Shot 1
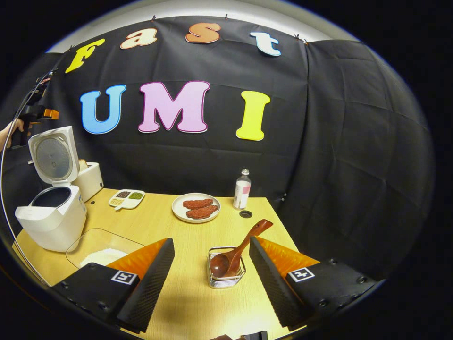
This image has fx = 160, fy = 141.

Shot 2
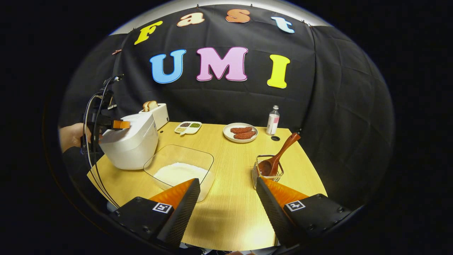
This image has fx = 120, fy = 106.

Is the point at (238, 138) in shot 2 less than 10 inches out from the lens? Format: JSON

{"answer": false}

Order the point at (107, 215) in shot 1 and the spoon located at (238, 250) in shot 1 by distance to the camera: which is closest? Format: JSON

{"answer": "spoon located at (238, 250) in shot 1"}

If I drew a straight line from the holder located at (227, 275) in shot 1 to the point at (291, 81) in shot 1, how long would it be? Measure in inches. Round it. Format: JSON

{"answer_in": 42}

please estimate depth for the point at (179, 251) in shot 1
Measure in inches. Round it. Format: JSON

{"answer_in": 14}

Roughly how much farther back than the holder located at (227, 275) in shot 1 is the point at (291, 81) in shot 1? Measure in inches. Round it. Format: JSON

{"answer_in": 19}

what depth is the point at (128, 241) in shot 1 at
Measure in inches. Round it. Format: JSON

{"answer_in": 10}

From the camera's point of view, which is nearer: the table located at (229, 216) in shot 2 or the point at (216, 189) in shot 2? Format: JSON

{"answer": "table located at (229, 216) in shot 2"}

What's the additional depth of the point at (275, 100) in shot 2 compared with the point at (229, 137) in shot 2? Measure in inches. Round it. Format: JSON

{"answer_in": 7}

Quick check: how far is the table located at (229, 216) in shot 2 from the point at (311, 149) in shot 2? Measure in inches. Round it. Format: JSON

{"answer_in": 35}

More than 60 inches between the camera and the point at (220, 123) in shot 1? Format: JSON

{"answer": false}

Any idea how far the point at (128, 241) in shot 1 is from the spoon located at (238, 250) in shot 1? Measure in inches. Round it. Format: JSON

{"answer_in": 10}

